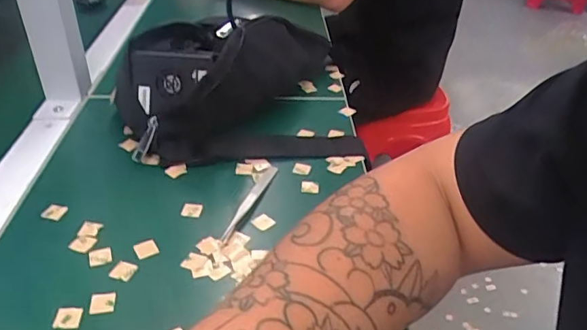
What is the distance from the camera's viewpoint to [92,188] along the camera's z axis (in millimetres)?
428

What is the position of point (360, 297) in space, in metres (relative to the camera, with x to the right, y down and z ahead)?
(0.037, 0.073, 0.274)

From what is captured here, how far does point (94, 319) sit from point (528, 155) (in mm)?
285

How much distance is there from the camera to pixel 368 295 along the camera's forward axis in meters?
0.276

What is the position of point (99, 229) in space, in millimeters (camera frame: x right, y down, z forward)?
(-154, 51, 396)

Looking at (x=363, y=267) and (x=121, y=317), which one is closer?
(x=363, y=267)

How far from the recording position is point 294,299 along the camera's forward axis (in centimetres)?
26.1

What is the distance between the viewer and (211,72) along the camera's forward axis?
0.458 m

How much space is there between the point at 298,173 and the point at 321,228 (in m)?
0.179

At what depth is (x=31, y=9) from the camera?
52.3cm

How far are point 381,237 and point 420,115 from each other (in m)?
1.034

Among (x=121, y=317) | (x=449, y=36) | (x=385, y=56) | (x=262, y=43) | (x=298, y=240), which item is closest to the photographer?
(x=298, y=240)

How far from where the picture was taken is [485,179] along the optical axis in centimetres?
29.5

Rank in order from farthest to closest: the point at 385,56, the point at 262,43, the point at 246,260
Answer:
the point at 385,56
the point at 262,43
the point at 246,260

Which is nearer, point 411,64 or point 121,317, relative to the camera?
point 121,317

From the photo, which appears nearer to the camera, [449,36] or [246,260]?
[246,260]

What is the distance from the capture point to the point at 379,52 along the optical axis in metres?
1.043

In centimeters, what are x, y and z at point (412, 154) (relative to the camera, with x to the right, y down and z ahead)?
(8.5, -0.8, 35.5)

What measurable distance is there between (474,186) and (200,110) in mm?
266

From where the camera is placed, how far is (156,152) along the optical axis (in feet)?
1.588

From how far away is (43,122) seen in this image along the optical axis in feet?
1.754

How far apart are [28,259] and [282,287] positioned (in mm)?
214

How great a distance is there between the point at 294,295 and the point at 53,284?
0.623 feet
